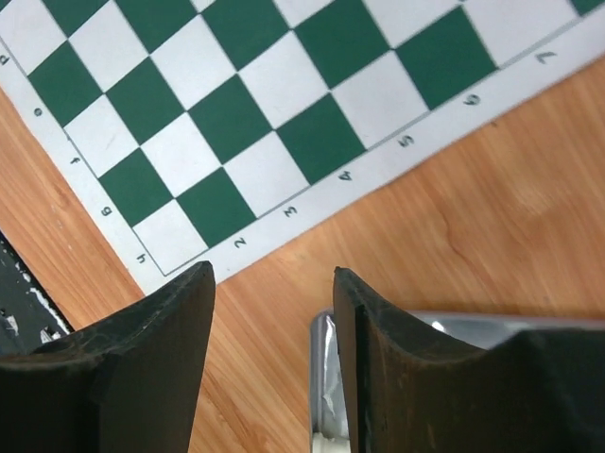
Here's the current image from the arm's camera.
Is distance camera to point x=256, y=206 smaller than 0.51 meters?
Answer: Yes
Range to point x=120, y=115, in metres? Digits only.
Answer: 0.236
Who's closer to the camera, point x=460, y=212 or point x=200, y=303?
Answer: point x=200, y=303
Tell me which of point x=544, y=410 and point x=226, y=55 is more distant from the lens.
Answer: point x=226, y=55
